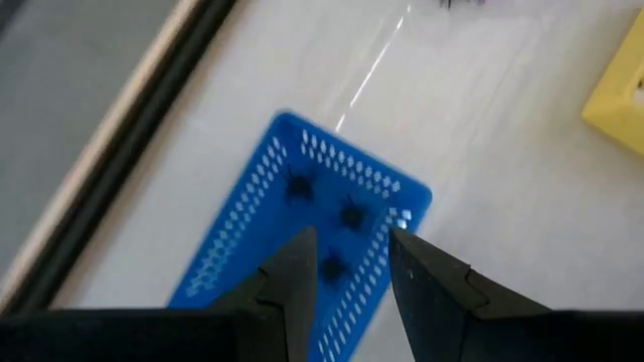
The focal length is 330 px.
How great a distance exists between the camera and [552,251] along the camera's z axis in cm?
26.2

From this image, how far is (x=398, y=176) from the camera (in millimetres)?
205

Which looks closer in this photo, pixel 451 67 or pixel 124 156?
pixel 124 156

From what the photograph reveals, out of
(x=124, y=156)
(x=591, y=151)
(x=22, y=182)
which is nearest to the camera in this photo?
(x=124, y=156)

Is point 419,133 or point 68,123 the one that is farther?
point 68,123

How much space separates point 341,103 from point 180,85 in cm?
13.1

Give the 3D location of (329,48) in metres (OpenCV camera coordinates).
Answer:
(0.004, -0.112, 0.270)

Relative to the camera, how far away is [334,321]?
0.235 m

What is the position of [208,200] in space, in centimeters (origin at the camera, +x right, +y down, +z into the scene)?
(-9.2, 1.3, 25.8)

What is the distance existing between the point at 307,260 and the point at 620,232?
30.9 centimetres

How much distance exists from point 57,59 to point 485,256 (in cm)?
141.8

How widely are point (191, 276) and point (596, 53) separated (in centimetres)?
36.4

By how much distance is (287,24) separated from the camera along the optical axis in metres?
0.270

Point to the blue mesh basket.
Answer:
(252, 205)

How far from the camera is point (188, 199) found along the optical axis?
25.8 centimetres

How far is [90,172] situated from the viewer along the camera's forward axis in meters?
0.244

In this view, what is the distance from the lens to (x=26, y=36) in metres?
1.105

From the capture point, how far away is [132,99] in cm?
25.0
